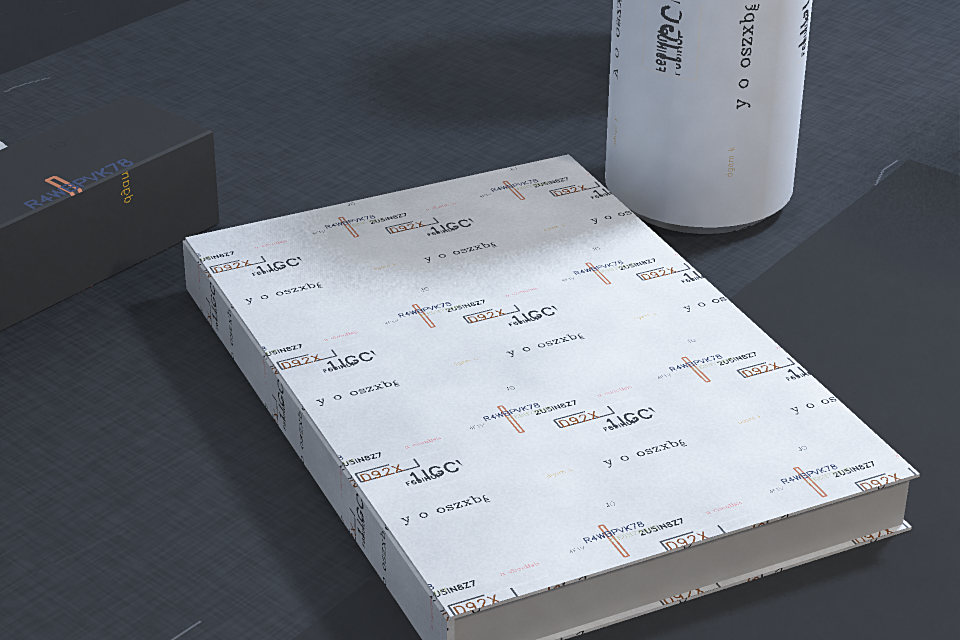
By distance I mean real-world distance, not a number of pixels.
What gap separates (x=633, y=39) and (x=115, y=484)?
0.751 ft

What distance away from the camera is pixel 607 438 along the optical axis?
557 mm

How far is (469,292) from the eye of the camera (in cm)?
62.2

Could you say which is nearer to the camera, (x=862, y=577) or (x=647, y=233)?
(x=862, y=577)

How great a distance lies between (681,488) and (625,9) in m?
0.20

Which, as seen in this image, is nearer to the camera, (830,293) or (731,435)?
(731,435)

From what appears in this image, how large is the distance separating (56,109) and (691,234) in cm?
25.5

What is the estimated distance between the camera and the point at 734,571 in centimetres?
53.3

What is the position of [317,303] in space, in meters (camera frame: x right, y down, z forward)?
(-0.050, -0.005, 0.616)

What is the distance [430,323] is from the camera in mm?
606

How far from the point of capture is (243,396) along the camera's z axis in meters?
0.61

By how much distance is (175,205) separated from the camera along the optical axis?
67.7 cm

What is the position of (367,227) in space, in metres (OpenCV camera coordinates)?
(-0.037, -0.030, 0.656)

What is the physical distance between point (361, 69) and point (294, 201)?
0.366 ft

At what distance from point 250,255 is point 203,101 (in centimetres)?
15.8

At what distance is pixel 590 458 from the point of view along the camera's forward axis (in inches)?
21.60

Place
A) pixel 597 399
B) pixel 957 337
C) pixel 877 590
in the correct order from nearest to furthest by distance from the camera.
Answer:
pixel 877 590
pixel 597 399
pixel 957 337

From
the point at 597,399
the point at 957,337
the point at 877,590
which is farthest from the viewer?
the point at 957,337

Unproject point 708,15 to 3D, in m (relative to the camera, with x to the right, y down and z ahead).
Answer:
(0.074, -0.098, 0.645)

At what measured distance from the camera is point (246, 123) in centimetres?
76.4

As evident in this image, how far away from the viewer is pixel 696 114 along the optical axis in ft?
2.18

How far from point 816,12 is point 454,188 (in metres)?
0.25

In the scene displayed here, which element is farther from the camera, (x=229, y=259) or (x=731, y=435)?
(x=229, y=259)
